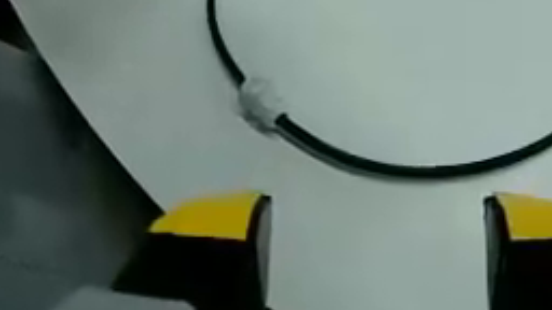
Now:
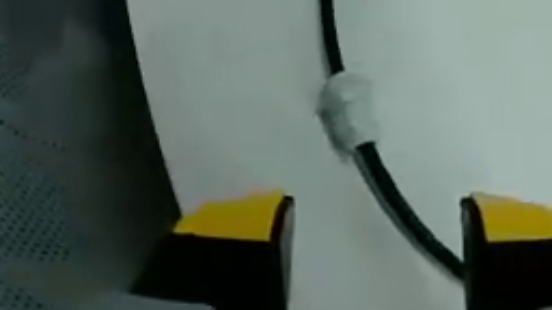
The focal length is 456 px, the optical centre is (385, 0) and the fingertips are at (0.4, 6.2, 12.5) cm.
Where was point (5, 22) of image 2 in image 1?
out of view
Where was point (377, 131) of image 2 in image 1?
[283, 103]
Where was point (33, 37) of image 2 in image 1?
[14, 182]
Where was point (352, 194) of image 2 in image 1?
[291, 160]
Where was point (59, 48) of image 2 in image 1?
[39, 186]
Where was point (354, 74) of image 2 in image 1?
[255, 78]
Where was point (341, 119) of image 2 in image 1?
[258, 109]
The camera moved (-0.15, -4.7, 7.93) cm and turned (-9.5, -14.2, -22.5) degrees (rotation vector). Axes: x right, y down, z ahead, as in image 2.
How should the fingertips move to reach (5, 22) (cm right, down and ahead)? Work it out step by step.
Match in image 1: out of view, so can't triangulate
Depth: about 17.5 cm
Right of the camera: about -19.7 cm
Down from the camera: about 1.2 cm
Offset = (right, down, depth) - fingertips = (-19.7, 1.2, 17.5) - (0.4, 6.2, 12.5) = (-20.1, -5.0, 5.0) cm
Between the fingers? no
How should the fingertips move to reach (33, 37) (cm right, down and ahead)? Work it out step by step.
Match in image 1: (14, 182)
Lens distortion: too large to triangulate
Depth: about 18.9 cm
Right of the camera: about -18.8 cm
Down from the camera: about 2.0 cm
Offset = (right, down, depth) - fingertips = (-18.8, 2.0, 18.9) - (0.4, 6.2, 12.5) = (-19.2, -4.2, 6.4) cm
Between the fingers? no
